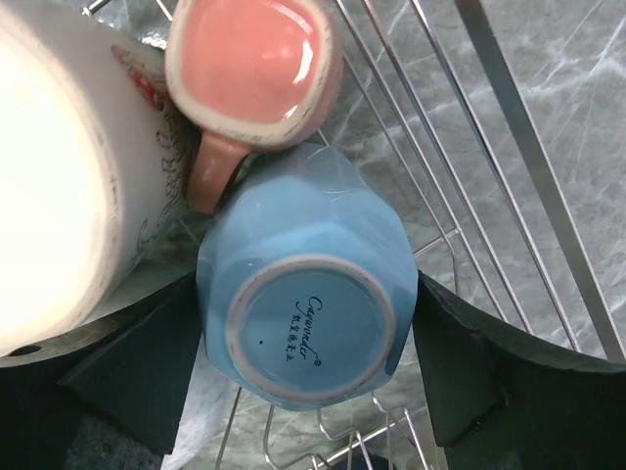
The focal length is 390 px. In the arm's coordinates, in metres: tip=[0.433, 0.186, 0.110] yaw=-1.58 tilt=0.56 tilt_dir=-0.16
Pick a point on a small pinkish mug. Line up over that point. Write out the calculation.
Small pinkish mug: at (255, 66)
Where the gripper would land: (306, 280)
Gap right in the image ≈ -0.014 m
Gap up in the image ≈ 0.075 m
Image right, in the arm's axes = (cos(yaw), sin(yaw)) = (cos(-1.58), sin(-1.58)) = (-0.009, -1.000)
Image up, in the arm's axes = (-sin(yaw), cos(yaw)) = (1.000, -0.009)
Move = gap right × image right + gap up × image up = -0.014 × (-0.009, -1.000) + 0.075 × (1.000, -0.009) = (0.075, 0.013) m
New position = tip + move = (0.433, 0.186) + (0.075, 0.013) = (0.508, 0.199) m
Length of the move = √(0.075² + 0.013²) = 0.076 m
Lined up before moving (within 0.02 m)? 0.076 ≥ 0.02, so no
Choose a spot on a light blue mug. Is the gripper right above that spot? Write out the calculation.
Light blue mug: at (307, 273)
Where the gripper would land: (306, 280)
Gap right in the image ≈ -0.001 m
Gap up in the image ≈ 0.022 m
Image right, in the arm's axes = (cos(yaw), sin(yaw)) = (cos(-1.58), sin(-1.58)) = (-0.009, -1.000)
Image up, in the arm's axes = (-sin(yaw), cos(yaw)) = (1.000, -0.009)
Move = gap right × image right + gap up × image up = -0.001 × (-0.009, -1.000) + 0.022 × (1.000, -0.009) = (0.022, 0.001) m
New position = tip + move = (0.433, 0.186) + (0.022, 0.001) = (0.455, 0.187) m
Length of the move = √(0.022² + 0.001²) = 0.022 m
Lined up (within 0.02 m)? 0.022 ≥ 0.02, so no
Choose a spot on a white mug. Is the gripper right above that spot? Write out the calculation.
White mug: at (99, 147)
Where the gripper would land: (306, 280)
Gap right in the image ≈ -0.049 m
Gap up in the image ≈ 0.056 m
Image right, in the arm's axes = (cos(yaw), sin(yaw)) = (cos(-1.58), sin(-1.58)) = (-0.009, -1.000)
Image up, in the arm's axes = (-sin(yaw), cos(yaw)) = (1.000, -0.009)
Move = gap right × image right + gap up × image up = -0.049 × (-0.009, -1.000) + 0.056 × (1.000, -0.009) = (0.056, 0.048) m
New position = tip + move = (0.433, 0.186) + (0.056, 0.048) = (0.489, 0.234) m
Length of the move = √(0.056² + 0.048²) = 0.074 m
Lined up (within 0.02 m)? 0.074 ≥ 0.02, so no
